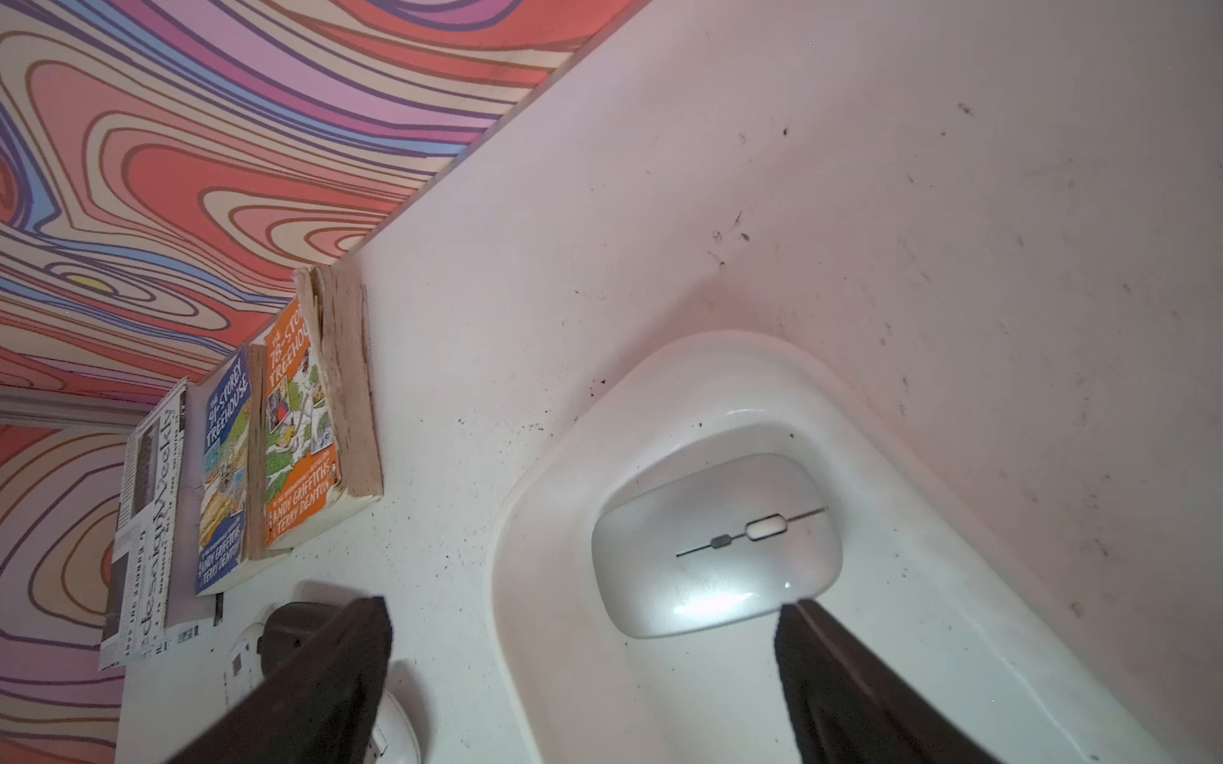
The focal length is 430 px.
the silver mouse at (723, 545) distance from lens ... 17.7 centimeters
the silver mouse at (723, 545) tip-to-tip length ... 10.7 centimeters
